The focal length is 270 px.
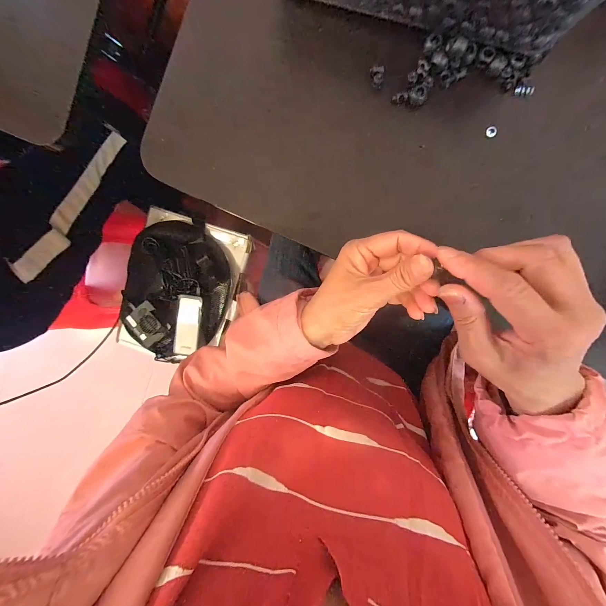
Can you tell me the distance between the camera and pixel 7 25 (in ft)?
1.231

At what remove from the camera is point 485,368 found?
193 millimetres

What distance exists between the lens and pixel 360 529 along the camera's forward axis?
0.192 meters

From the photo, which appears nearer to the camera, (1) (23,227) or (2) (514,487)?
(2) (514,487)

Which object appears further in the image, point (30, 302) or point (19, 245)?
point (30, 302)

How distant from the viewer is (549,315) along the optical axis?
0.497ft

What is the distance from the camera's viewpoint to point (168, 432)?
25.1cm

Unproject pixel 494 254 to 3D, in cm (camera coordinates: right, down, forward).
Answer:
(12.6, -3.2, 17.8)

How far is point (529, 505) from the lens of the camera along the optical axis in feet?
0.700

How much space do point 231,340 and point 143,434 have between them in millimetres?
115

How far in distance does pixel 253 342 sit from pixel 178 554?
0.152m

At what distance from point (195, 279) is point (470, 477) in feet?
1.770

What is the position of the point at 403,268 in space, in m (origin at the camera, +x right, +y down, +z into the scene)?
(0.076, -0.026, 0.203)

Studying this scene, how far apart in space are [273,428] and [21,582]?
0.504ft

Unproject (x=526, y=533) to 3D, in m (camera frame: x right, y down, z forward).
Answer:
(0.166, 0.171, 0.201)

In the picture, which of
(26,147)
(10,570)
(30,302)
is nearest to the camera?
(10,570)

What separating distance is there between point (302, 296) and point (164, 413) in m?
0.177

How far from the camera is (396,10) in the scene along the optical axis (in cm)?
23.6

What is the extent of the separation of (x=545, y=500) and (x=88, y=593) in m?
0.343

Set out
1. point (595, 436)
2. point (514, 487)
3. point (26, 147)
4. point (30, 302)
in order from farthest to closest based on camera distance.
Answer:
point (30, 302), point (26, 147), point (514, 487), point (595, 436)

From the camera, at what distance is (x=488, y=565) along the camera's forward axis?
0.190 metres

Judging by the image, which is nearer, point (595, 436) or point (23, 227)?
point (595, 436)

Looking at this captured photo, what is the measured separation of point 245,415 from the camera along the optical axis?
0.824ft
